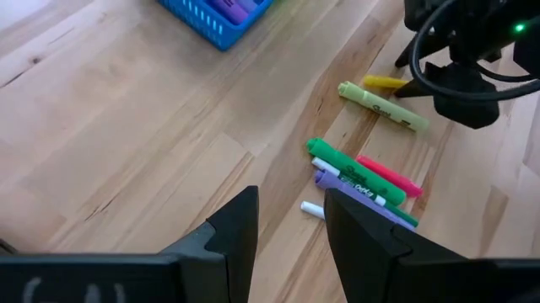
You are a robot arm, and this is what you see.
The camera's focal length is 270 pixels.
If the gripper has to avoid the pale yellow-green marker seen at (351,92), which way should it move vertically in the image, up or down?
down
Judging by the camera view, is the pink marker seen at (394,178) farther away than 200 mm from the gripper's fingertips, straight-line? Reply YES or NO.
YES
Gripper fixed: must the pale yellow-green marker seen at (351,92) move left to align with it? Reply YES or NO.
YES
